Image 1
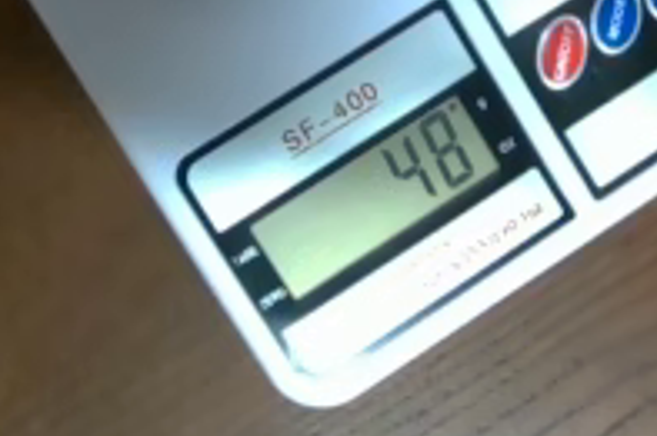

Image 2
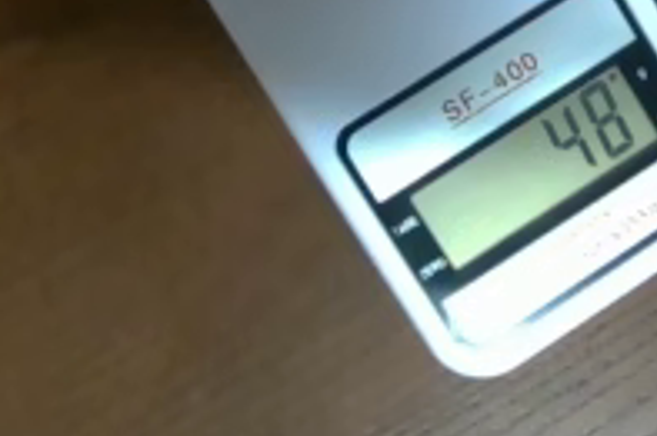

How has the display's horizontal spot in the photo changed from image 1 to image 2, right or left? right
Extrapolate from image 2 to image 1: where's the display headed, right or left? left
